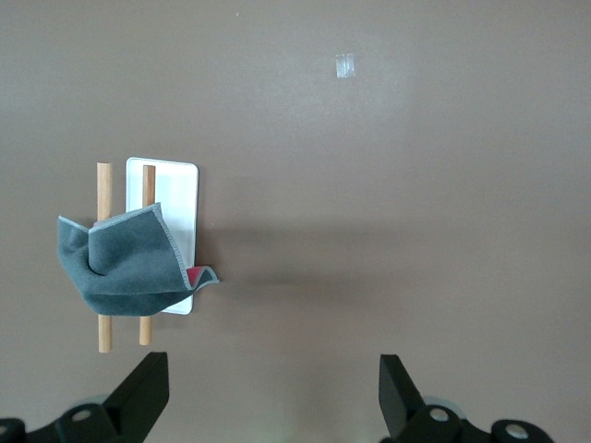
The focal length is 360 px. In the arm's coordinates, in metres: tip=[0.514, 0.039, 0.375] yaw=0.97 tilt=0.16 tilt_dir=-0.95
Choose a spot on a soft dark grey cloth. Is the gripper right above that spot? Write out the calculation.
Soft dark grey cloth: pixel (124, 265)
Going straight down, the gripper lands at: (306, 204)
Offset right in the image ≈ -0.214 m
Offset up in the image ≈ -0.046 m
Image right, in the arm's axes = (cos(yaw), sin(yaw)) = (cos(0.97), sin(0.97)) = (0.565, 0.825)
Image up, in the arm's axes = (-sin(yaw), cos(yaw)) = (-0.825, 0.565)
Move = offset right × image right + offset up × image up = -0.214 × (0.565, 0.825) + (-0.046) × (-0.825, 0.565) = (-0.083, -0.203) m
Target = tip + move = (0.514, 0.039) + (-0.083, -0.203) = (0.431, -0.164) m
Distance to move = √((-0.083)² + (-0.203)²) = 0.219 m
Lined up (within 0.02 m)? 0.219 ≥ 0.02, so no
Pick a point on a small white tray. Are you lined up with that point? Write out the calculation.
Small white tray: pixel (177, 179)
Going straight down, the gripper lands at: (306, 204)
Offset right in the image ≈ -0.192 m
Offset up in the image ≈ 0.041 m
Image right, in the arm's axes = (cos(yaw), sin(yaw)) = (cos(0.97), sin(0.97)) = (0.565, 0.825)
Image up, in the arm's axes = (-sin(yaw), cos(yaw)) = (-0.825, 0.565)
Move = offset right × image right + offset up × image up = -0.192 × (0.565, 0.825) + 0.041 × (-0.825, 0.565) = (-0.142, -0.135) m
Target = tip + move = (0.514, 0.039) + (-0.142, -0.135) = (0.372, -0.096) m
Distance to move = √((-0.142)² + (-0.135)²) = 0.196 m
Lined up (within 0.02 m)? 0.196 ≥ 0.02, so no
